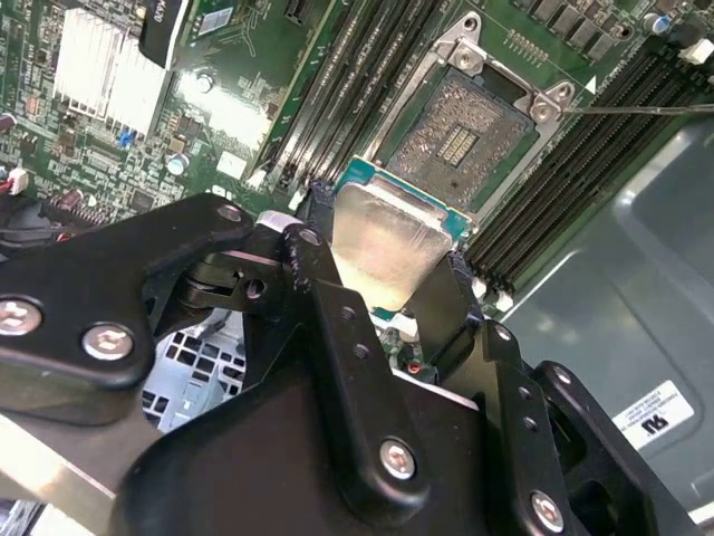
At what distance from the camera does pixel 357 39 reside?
19.5cm

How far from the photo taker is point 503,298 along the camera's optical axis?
26.0 cm

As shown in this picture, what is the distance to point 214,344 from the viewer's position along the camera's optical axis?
31.5 cm

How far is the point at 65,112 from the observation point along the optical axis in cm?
21.6

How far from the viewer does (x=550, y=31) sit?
0.193 metres

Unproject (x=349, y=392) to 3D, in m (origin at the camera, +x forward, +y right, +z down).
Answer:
(0.068, -0.001, 0.019)

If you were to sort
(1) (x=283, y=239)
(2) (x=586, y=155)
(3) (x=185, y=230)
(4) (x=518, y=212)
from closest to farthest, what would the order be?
(3) (x=185, y=230)
(1) (x=283, y=239)
(2) (x=586, y=155)
(4) (x=518, y=212)

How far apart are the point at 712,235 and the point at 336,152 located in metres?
0.171

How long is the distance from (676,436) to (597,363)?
0.155 ft

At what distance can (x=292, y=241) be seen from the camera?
10.8cm

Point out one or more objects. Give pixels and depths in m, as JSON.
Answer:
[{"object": "cpu", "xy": [393, 235], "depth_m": 0.144}]

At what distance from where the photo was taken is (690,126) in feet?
0.705

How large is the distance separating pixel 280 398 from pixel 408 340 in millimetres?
233

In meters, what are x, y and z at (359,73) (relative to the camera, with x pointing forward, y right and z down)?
(0.203, 0.002, -0.089)

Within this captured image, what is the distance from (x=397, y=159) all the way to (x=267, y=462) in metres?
0.187

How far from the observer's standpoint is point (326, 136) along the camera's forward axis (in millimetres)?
220

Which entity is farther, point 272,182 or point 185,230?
point 272,182

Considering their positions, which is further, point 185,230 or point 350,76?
point 350,76
